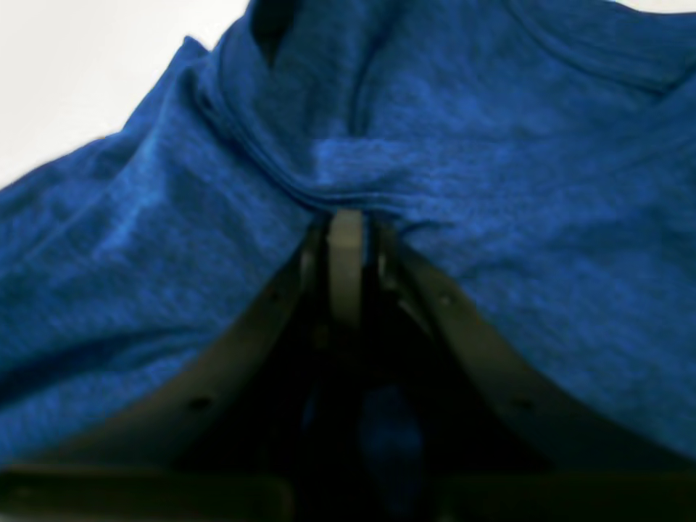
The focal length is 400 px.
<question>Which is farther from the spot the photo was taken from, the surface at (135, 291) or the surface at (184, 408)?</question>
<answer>the surface at (135, 291)</answer>
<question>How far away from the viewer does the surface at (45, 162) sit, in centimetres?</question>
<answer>13.9 centimeters</answer>
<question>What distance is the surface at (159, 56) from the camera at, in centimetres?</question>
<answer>14.4 centimeters</answer>
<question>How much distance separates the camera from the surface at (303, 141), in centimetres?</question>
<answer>12.5 centimeters</answer>
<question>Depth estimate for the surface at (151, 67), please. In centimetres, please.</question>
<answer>14.4 centimeters</answer>
